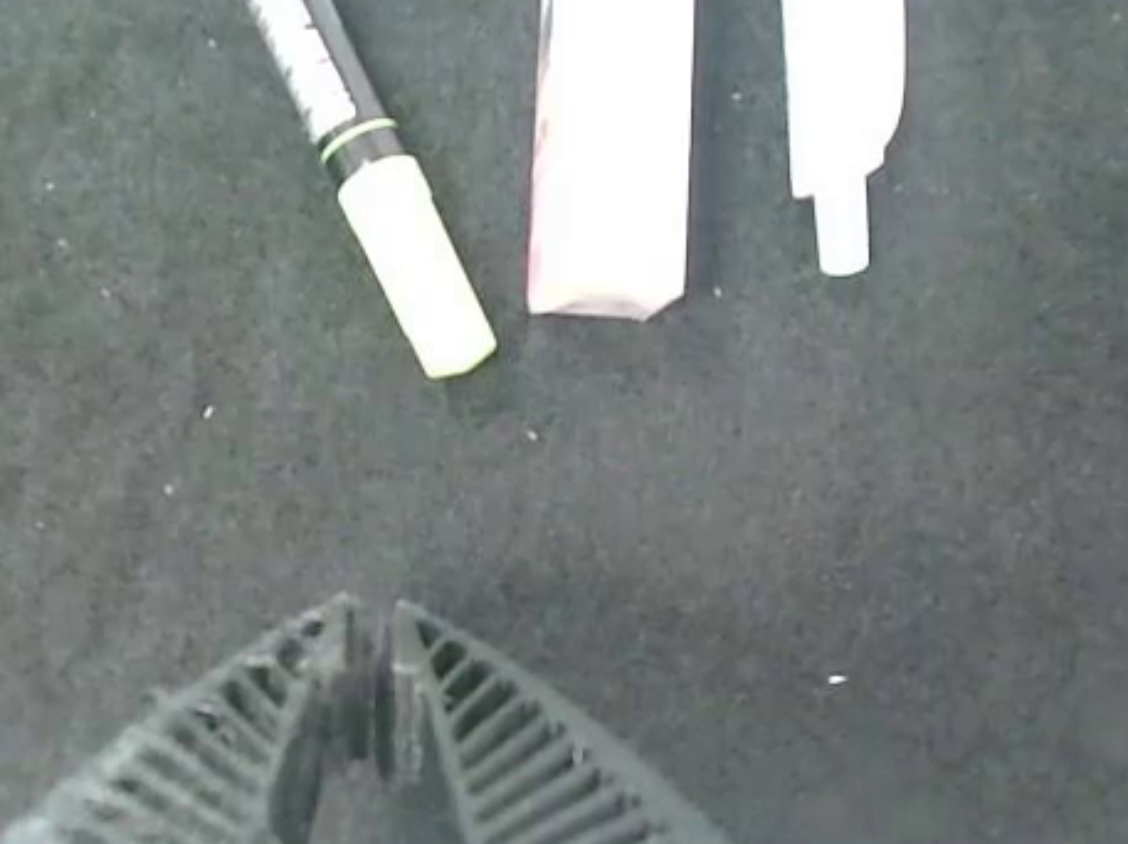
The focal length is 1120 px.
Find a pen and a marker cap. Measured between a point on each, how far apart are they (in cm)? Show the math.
Pen: pixel (842, 65), depth ≈ 14.0 cm
Marker cap: pixel (418, 267), depth ≈ 13.5 cm
Offset across the image ≈ 5.9 cm
Depth offset = 14.0 − 13.5 = 0.5 cm
Total distance = √(offset across the image² + depth offset²) = √(5.9² + 0.5²) = 5.9 cm
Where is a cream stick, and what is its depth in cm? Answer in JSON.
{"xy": [615, 99], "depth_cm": 12.9}
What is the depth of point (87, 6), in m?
0.15
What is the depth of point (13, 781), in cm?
14.3
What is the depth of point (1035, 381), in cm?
14.1
